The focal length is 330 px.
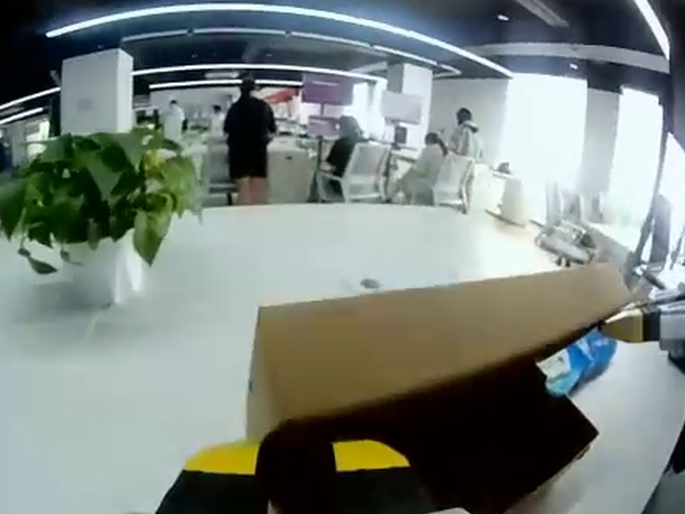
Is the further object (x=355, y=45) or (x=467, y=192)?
(x=355, y=45)

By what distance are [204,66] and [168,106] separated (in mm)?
1034

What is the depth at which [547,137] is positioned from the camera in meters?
4.181

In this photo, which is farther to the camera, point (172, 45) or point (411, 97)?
point (172, 45)

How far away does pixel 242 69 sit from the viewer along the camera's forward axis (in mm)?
5401

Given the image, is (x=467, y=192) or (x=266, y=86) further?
(x=266, y=86)

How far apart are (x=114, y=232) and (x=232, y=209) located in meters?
0.626

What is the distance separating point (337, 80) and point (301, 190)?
1280 mm

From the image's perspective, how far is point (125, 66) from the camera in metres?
3.831

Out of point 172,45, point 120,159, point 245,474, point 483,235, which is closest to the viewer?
point 245,474

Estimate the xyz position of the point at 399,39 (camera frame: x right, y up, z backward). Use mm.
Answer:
(1041, 3542, -4469)

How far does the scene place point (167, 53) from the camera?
14.471 feet

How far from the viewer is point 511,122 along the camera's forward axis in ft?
15.329

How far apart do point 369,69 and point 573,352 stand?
679.5 cm

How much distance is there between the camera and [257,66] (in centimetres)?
543.5

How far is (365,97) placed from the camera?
230.76 inches

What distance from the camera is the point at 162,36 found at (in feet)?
12.105

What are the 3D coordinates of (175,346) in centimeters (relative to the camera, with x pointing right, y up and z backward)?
(-22.5, -11.9, -39.2)

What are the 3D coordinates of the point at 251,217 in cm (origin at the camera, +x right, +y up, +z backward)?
(-26.6, 12.1, -94.2)

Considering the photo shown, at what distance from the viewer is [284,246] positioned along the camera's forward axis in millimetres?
752

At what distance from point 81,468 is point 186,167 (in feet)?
1.614

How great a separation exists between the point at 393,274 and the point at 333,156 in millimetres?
2337

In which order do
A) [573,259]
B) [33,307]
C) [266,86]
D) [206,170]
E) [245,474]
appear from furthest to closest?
[266,86]
[206,170]
[573,259]
[33,307]
[245,474]
